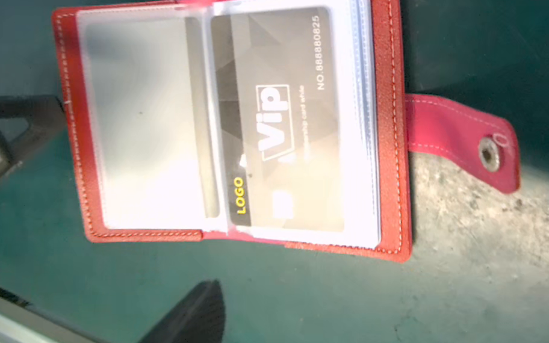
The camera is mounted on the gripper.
> How far is the dark credit card at pixel 277,111 from where the picture was taken?
Roughly 17.5 centimeters.
> the depth at pixel 44,270?
Roughly 29.0 centimeters.
> Which one's further back, the red card holder at pixel 390,125 or pixel 531,95?
The red card holder at pixel 390,125.
> Between pixel 179,78 and the dark credit card at pixel 277,111, how far is it?
Roughly 5.1 centimeters.
